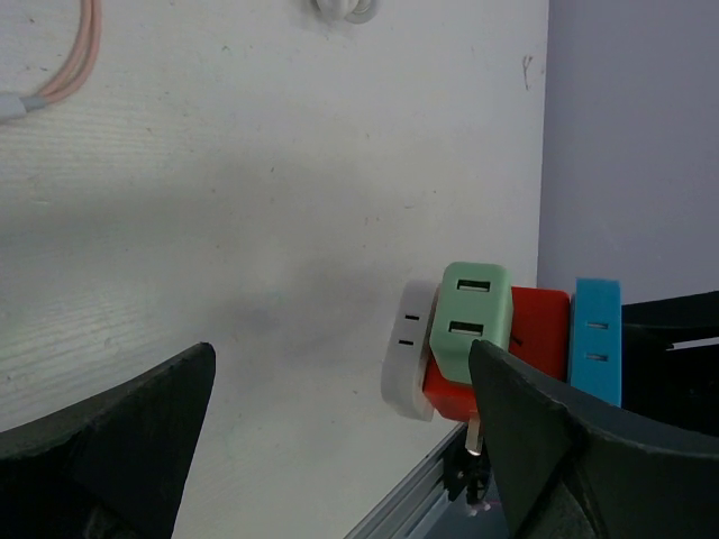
**Question:** Depth reading at the spot at [198, 290] in cm? Format: JSON
**Answer:** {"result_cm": 24.0}

**Question:** I want the one farther from the camera, the spot at [215, 120] or the spot at [654, 272]. Format: JSON
**Answer:** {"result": "spot at [654, 272]"}

**Question:** Which is nearest the camera out of the spot at [667, 112] and the spot at [567, 228]? Format: JSON
**Answer:** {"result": "spot at [667, 112]"}

**Question:** What's the depth of the spot at [408, 144] in this frame in cm? Format: JSON
**Answer:** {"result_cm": 38.8}

**Question:** So how far is the spot at [667, 112] from the spot at [198, 290] in cm? Format: JSON
**Answer:** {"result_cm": 70.5}

**Question:** Tell me the distance from the camera to the spot at [682, 158]. (in cm) Format: JSON
**Answer:** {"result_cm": 63.3}

